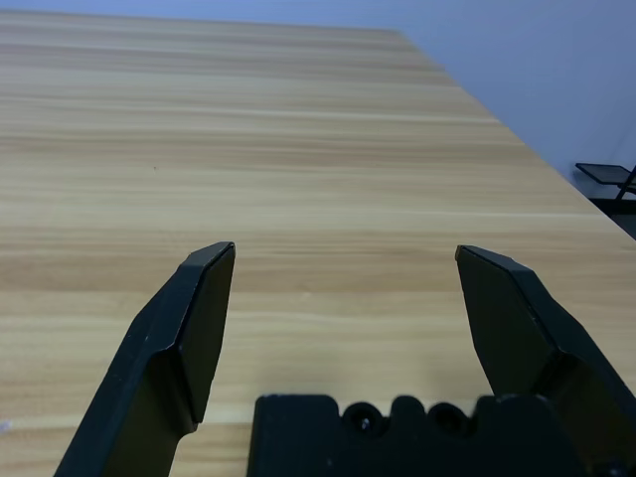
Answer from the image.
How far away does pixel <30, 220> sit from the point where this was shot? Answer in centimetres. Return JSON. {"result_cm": 27.6}
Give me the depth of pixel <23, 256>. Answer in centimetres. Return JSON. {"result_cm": 24.4}
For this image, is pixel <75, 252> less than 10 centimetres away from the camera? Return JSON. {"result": false}
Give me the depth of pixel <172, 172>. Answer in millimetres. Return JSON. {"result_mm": 326}
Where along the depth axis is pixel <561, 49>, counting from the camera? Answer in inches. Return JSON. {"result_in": 31.2}
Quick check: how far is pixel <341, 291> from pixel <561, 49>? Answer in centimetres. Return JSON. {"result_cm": 85.5}
